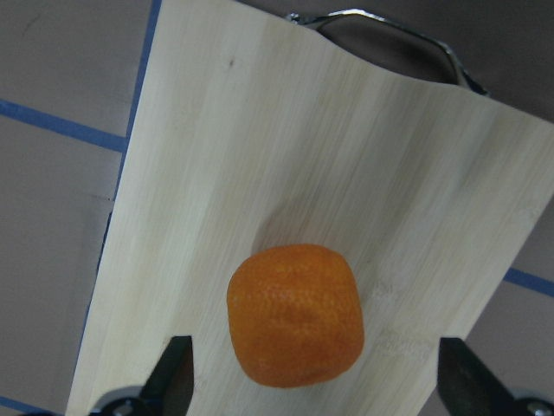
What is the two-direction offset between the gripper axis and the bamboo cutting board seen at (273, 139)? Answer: left: 1.6 cm, up: 8.9 cm
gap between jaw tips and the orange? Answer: 3.0 cm
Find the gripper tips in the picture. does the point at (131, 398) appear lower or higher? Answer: lower
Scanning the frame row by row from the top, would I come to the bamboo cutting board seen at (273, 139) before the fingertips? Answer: yes
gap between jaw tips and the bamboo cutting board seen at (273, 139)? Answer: 12.0 cm
